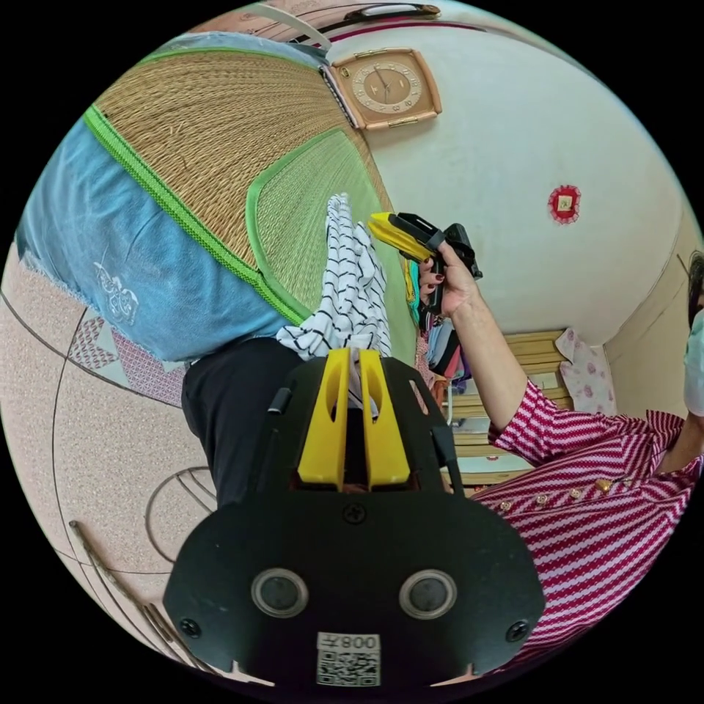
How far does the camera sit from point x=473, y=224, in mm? 912 mm.
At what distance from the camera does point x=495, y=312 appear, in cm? 155.3 cm.
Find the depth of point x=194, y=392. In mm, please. 200 mm.
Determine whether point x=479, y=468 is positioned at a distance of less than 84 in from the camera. Yes.
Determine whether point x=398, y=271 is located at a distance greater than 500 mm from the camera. Yes.
